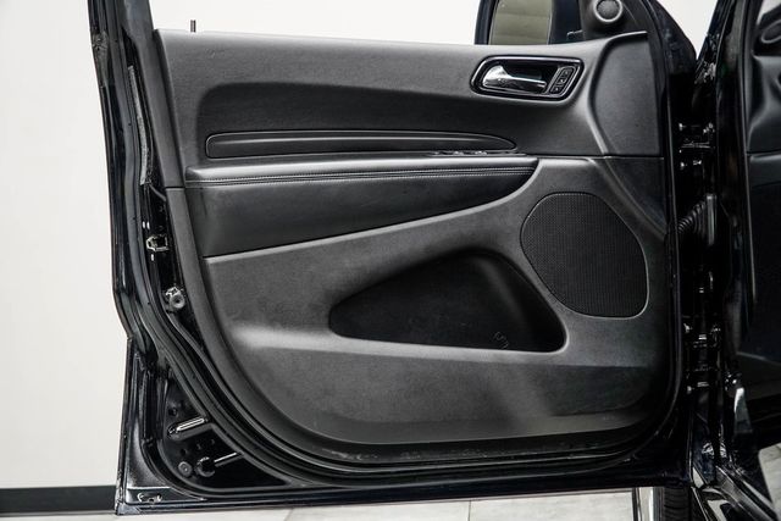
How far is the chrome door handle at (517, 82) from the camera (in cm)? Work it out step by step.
Opposite edges: (482, 76), (547, 84)
Physical size ≈ 11.7 cm
Size in pixels = √((547 − 482)² + (84 − 76)²) = 65 px
Focal length ≈ 1360 px
Distance = focal length × physical size / size in pixels = 1360 × 11.7 / 65 = 244.8 cm
